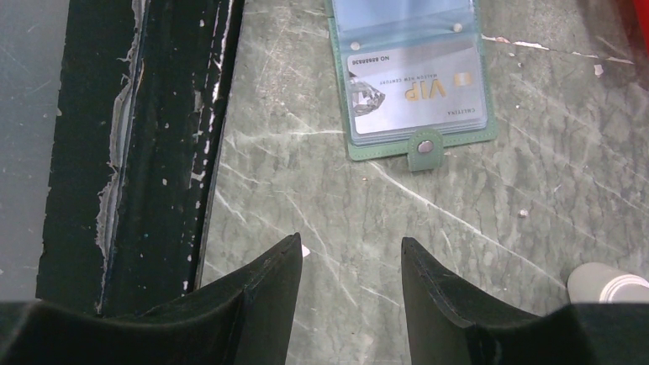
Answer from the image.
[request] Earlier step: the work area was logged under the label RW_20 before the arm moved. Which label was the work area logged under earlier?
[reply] The work area was logged under the label RW_20.
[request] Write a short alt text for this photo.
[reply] A green-edged card holder with a VIP card in it lies on a grey marbled surface, with two black gripper fingers in the foreground.
[request] Is the pointing axis of your fingers within 2 cm of the holder seen at (412, 76)?
[reply] No
[request] Please estimate how far the holder seen at (412, 76) lies ahead of the gripper tips along its pointing axis. (Unit: centimetres)
[reply] The holder seen at (412, 76) lies ahead of the gripper tips, along the gripper axis, by 14.0 cm.
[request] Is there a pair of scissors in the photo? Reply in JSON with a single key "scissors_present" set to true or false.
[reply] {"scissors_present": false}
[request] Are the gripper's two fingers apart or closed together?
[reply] The two fingers are apart, with a gap between them.
